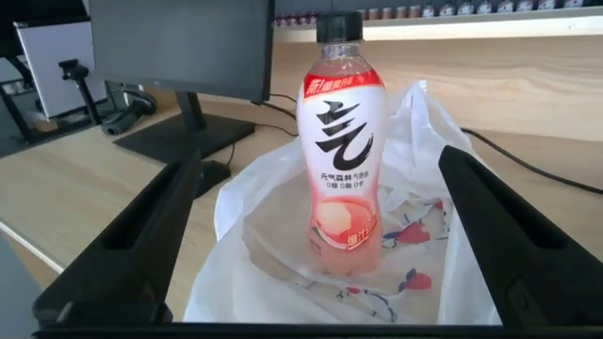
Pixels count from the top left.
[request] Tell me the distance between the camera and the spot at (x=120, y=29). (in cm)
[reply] 59.2 cm
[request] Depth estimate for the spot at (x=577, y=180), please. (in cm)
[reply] 38.2 cm
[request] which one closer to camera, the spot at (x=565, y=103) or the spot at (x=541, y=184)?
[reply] The spot at (x=541, y=184)
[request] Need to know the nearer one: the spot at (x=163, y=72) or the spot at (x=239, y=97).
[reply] The spot at (x=239, y=97)
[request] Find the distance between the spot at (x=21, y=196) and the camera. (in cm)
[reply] 47.4 cm
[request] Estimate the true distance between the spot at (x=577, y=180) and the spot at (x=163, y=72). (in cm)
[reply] 62.9 cm
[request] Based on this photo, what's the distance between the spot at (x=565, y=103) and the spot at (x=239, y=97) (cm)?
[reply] 48.2 cm
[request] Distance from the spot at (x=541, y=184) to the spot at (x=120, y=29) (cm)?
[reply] 74.1 cm
